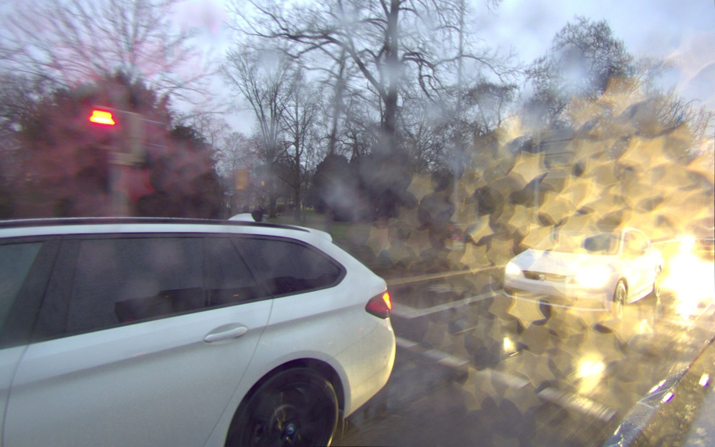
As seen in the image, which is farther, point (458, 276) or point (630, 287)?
point (458, 276)

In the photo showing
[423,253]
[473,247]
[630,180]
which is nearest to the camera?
[423,253]

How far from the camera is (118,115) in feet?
19.0

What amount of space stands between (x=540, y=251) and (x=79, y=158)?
20857 mm

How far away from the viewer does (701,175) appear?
140ft

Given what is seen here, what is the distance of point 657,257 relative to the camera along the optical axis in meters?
7.27

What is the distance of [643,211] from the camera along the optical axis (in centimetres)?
3560

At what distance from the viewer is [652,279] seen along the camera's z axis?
22.7 ft

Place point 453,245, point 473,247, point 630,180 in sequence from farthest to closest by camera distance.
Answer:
point 630,180 → point 473,247 → point 453,245

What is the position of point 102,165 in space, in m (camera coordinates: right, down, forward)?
(-15.77, -3.25, 23.29)

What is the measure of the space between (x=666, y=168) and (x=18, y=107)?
136 feet

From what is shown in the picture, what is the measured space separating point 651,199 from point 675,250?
32791 mm

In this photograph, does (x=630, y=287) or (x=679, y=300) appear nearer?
(x=630, y=287)

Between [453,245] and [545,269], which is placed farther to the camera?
[453,245]

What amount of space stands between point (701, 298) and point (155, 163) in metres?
22.9

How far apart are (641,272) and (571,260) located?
1485mm

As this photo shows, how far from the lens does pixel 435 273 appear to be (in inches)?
377

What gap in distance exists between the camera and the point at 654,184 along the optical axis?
34.7 metres

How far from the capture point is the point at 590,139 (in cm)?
2251

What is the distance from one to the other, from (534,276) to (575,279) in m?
0.59

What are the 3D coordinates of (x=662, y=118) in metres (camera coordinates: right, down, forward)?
(22.31, -6.97, 26.65)

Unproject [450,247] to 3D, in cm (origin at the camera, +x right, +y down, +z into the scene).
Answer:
(323, 91, 1225)

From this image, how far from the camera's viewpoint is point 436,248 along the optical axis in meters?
12.6
